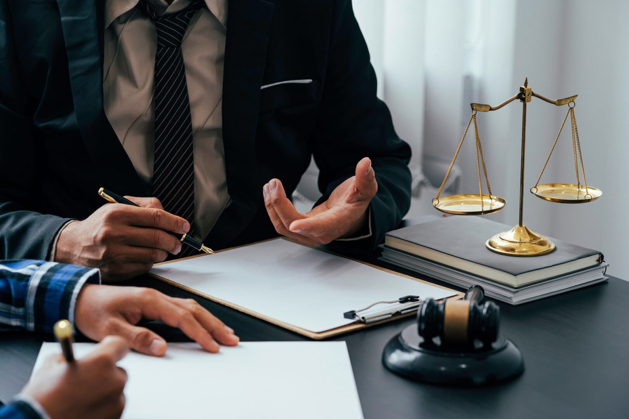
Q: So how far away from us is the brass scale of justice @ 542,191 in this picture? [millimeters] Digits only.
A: 1117
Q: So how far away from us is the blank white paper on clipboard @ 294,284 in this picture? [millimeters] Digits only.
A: 1058
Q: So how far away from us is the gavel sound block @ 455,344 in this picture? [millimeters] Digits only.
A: 856
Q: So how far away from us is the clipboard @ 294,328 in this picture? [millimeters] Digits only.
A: 943
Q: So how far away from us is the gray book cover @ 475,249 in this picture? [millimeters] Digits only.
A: 1088
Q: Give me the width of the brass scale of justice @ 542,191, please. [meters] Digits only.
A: 0.182
